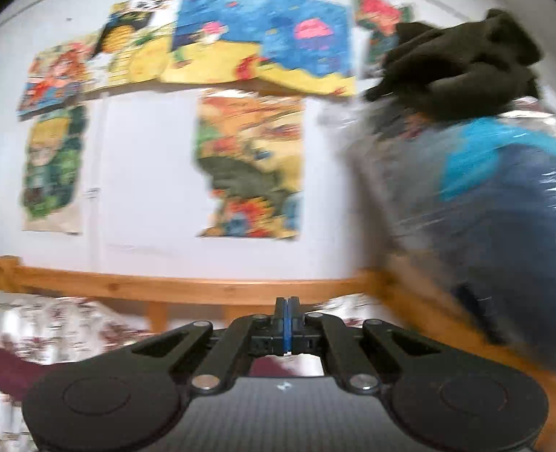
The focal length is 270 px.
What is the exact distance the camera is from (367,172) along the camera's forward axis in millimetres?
576

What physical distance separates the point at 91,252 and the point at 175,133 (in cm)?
36.0

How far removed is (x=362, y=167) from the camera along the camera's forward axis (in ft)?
2.014

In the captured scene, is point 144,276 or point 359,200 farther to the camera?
point 359,200

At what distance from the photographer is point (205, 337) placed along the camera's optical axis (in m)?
0.082

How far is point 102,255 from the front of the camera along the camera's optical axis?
0.564 metres

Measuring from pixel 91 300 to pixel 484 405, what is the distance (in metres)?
0.691

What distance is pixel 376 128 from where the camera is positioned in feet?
1.613

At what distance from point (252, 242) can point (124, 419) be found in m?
0.581

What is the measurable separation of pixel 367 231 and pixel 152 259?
528 mm

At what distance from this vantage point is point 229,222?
0.606 meters

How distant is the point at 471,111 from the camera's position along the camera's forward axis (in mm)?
294

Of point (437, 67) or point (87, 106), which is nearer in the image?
point (437, 67)

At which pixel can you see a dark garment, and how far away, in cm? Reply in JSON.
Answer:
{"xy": [460, 71], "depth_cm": 29.4}

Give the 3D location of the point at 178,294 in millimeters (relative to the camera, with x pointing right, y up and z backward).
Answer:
(-213, -144, -535)

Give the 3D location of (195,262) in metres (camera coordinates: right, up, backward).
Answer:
(-0.190, -0.082, -0.601)

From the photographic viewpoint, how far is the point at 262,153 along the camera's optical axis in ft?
1.972

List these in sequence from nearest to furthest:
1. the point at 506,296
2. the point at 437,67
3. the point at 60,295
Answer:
1. the point at 506,296
2. the point at 437,67
3. the point at 60,295
